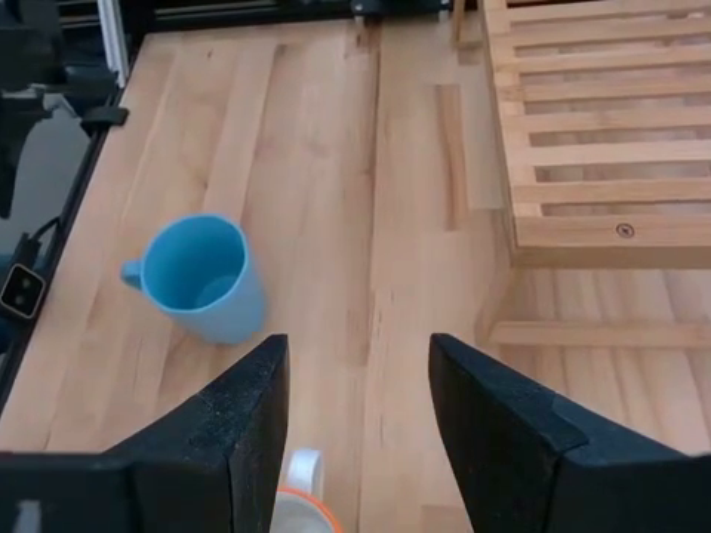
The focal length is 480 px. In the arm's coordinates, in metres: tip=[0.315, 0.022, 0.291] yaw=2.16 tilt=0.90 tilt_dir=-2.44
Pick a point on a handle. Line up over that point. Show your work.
Handle: at (304, 468)
Where the gripper would land: (390, 494)
Error right in the picture ≈ -0.050 m
Error up in the picture ≈ 0.006 m
Picture right, in the arm's axes = (cos(yaw), sin(yaw)) = (cos(2.16), sin(2.16)) = (-0.556, 0.831)
Picture up, in the arm's axes = (-sin(yaw), cos(yaw)) = (-0.831, -0.556)
Move = error right × picture right + error up × picture up = -0.050 × (-0.556, 0.831) + 0.006 × (-0.831, -0.556) = (0.023, -0.045) m
Target = tip + move = (0.315, 0.022) + (0.023, -0.045) = (0.338, -0.023) m
Distance to move = √(0.023² + (-0.045)²) = 0.051 m
Lined up already (within 0.02 m)? 0.051 ≥ 0.02, so no
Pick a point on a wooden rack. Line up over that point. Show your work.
Wooden rack: at (651, 185)
Where the gripper would land: (390, 494)
Error right in the picture ≈ 0.159 m
Error up in the picture ≈ 0.139 m
Picture right, in the arm's axes = (cos(yaw), sin(yaw)) = (cos(2.16), sin(2.16)) = (-0.556, 0.831)
Picture up, in the arm's axes = (-sin(yaw), cos(yaw)) = (-0.831, -0.556)
Move = error right × picture right + error up × picture up = 0.159 × (-0.556, 0.831) + 0.139 × (-0.831, -0.556) = (-0.204, 0.055) m
Target = tip + move = (0.315, 0.022) + (-0.204, 0.055) = (0.111, 0.077) m
Distance to move = √((-0.204)² + 0.055²) = 0.211 m
Lined up already (within 0.02 m)? 0.211 ≥ 0.02, so no
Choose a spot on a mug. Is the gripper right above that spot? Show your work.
Mug: at (193, 274)
Where the gripper would land: (390, 494)
Error right in the picture ≈ -0.165 m
Error up in the picture ≈ 0.180 m
Picture right, in the arm's axes = (cos(yaw), sin(yaw)) = (cos(2.16), sin(2.16)) = (-0.556, 0.831)
Picture up, in the arm's axes = (-sin(yaw), cos(yaw)) = (-0.831, -0.556)
Move = error right × picture right + error up × picture up = -0.165 × (-0.556, 0.831) + 0.180 × (-0.831, -0.556) = (-0.058, -0.237) m
Target = tip + move = (0.315, 0.022) + (-0.058, -0.237) = (0.257, -0.215) m
Distance to move = √((-0.058)² + (-0.237)²) = 0.244 m
Lined up (within 0.02 m)? 0.244 ≥ 0.02, so no
